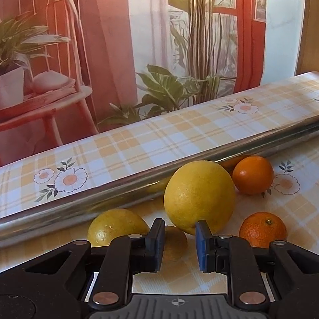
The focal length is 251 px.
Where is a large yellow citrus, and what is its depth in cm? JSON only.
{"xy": [199, 196], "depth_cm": 17.1}
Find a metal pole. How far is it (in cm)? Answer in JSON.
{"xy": [130, 191], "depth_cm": 20.6}
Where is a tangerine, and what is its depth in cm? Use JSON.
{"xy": [264, 229], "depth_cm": 16.5}
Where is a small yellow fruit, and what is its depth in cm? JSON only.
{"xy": [175, 242], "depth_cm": 17.3}
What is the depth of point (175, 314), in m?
0.053
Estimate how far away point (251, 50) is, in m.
0.636
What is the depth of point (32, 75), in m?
0.465
